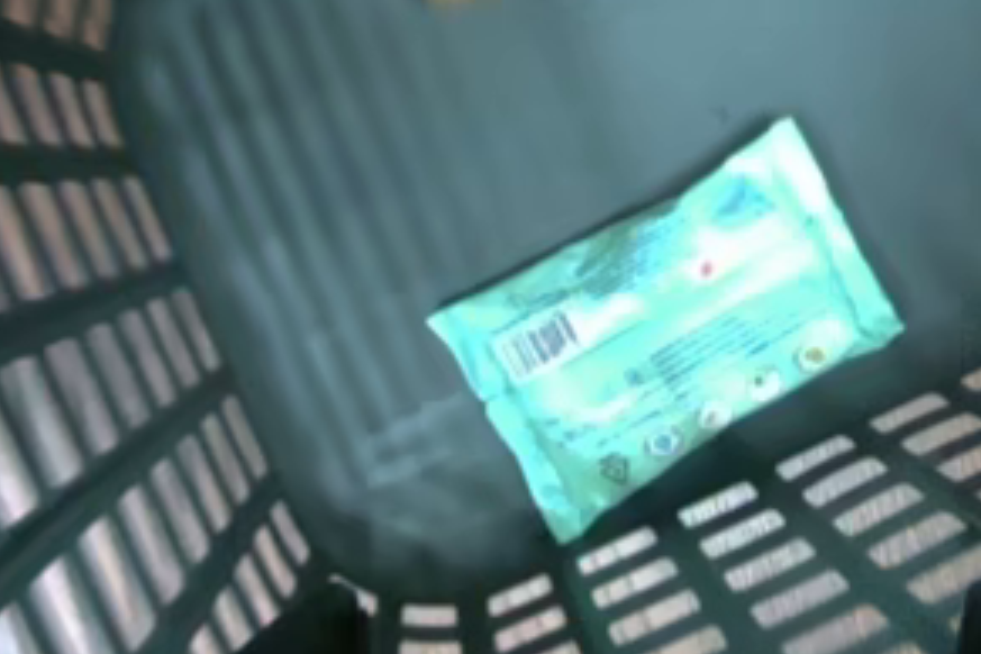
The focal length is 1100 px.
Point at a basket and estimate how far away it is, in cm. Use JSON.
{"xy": [48, 156], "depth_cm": 26.3}
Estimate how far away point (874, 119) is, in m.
0.393
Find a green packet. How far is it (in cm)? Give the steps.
Location: (662, 325)
Opposite edges: (496, 430), (849, 233)
Span in the image = sqrt((849 - 496)**2 + (430 - 233)**2) = 404 px
True span ~ 13.6 cm
Depth = focal length * true span / span in the image = 1100 * 13.6 / 404 = 37.0 cm
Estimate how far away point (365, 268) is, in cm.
35.7
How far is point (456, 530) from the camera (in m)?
0.365
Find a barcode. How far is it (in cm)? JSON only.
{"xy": [544, 342], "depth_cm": 36.0}
